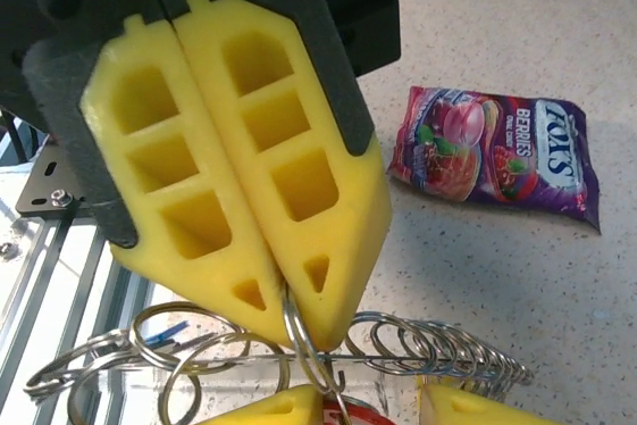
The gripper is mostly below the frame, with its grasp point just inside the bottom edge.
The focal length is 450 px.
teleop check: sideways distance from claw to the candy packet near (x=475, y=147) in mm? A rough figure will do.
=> Right 82 mm
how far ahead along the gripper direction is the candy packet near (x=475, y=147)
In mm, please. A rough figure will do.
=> 270 mm
